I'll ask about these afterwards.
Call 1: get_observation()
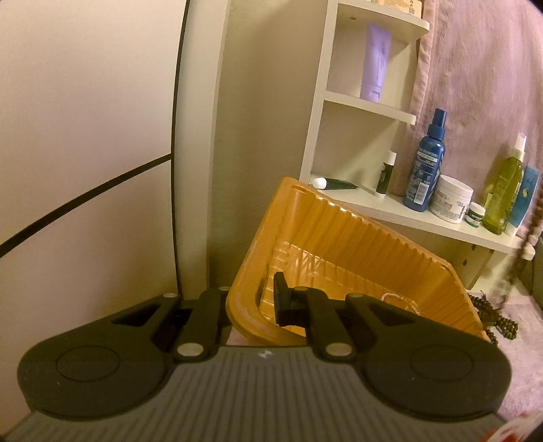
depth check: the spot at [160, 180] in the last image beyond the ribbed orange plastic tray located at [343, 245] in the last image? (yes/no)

Yes.

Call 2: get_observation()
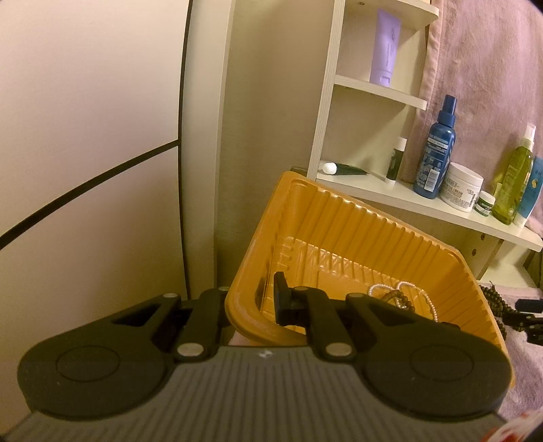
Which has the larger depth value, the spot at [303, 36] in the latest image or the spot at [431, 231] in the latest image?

Between the spot at [431, 231] in the latest image and the spot at [303, 36] in the latest image, the one that lies farther from the camera is the spot at [431, 231] in the latest image.

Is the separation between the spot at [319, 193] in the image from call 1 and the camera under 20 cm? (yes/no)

No.

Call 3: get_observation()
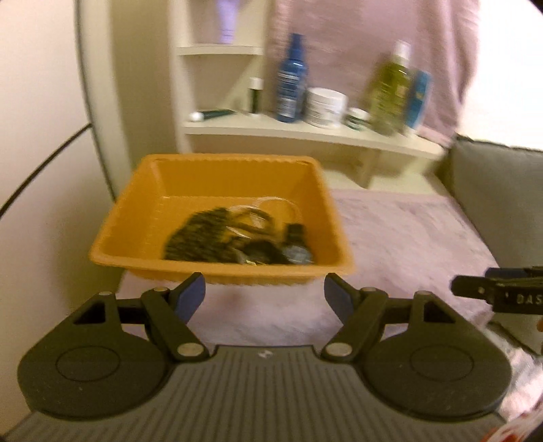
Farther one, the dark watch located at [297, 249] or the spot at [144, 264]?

Checking the dark watch located at [297, 249] against the spot at [144, 264], the farther from the camera turns out to be the dark watch located at [297, 249].

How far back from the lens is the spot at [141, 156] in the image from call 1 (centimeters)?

Relative to the camera, the spot at [141, 156] in the image from call 1 sits at a depth of 31.0 cm.

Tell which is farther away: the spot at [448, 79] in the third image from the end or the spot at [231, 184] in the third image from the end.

Of the spot at [448, 79] in the third image from the end and the spot at [231, 184] in the third image from the end, the one with the larger depth is the spot at [231, 184] in the third image from the end.

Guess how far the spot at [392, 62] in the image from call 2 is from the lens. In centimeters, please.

The z-distance from the camera to the spot at [392, 62] in the image from call 2 is 25.0 cm.

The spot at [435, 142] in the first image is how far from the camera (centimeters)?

The scene depth at the spot at [435, 142] in the first image is 28.4 cm.

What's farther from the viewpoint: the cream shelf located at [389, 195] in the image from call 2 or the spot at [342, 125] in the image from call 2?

Between the cream shelf located at [389, 195] in the image from call 2 and the spot at [342, 125] in the image from call 2, the object deeper in the scene is the spot at [342, 125] in the image from call 2.

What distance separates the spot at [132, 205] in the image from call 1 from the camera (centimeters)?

The image puts the spot at [132, 205] in the image from call 1 at a depth of 31.6 cm.

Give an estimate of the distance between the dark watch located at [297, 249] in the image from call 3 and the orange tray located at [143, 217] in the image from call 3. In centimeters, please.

The orange tray located at [143, 217] in the image from call 3 lies at a distance from the dark watch located at [297, 249] in the image from call 3 of about 20.6 cm.

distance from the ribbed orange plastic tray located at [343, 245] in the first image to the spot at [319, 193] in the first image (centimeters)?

As the crow flies, the ribbed orange plastic tray located at [343, 245] in the first image to the spot at [319, 193] in the first image is 6.5 cm.

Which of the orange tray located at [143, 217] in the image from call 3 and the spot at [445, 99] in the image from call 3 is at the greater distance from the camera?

Comparing the spot at [445, 99] in the image from call 3 and the orange tray located at [143, 217] in the image from call 3, the more distant object is the spot at [445, 99] in the image from call 3.

